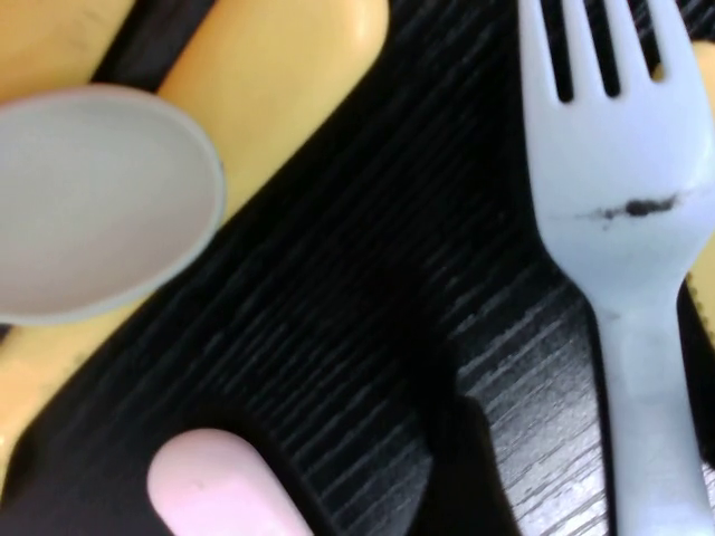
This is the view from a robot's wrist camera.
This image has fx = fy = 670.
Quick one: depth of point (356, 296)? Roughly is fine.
The depth is 11 cm.
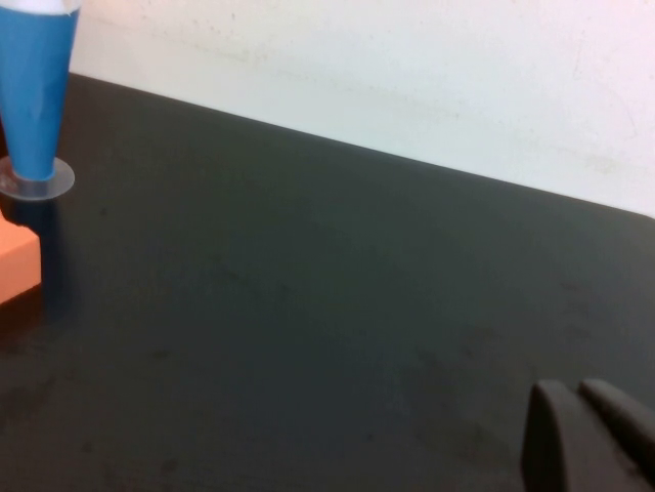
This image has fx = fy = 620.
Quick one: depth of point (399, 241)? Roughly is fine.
The depth is 53 cm.
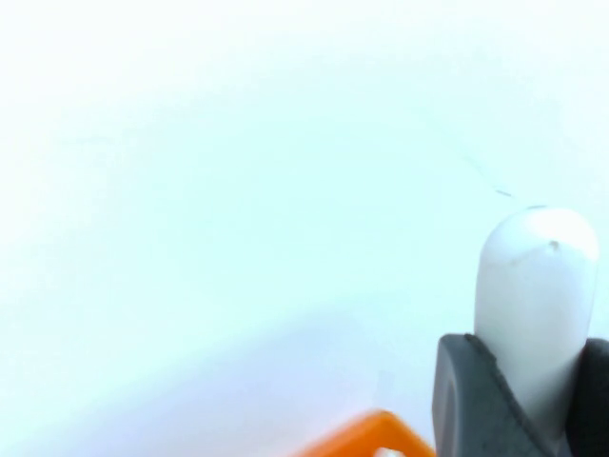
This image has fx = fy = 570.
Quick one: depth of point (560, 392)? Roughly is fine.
The depth is 11 cm.
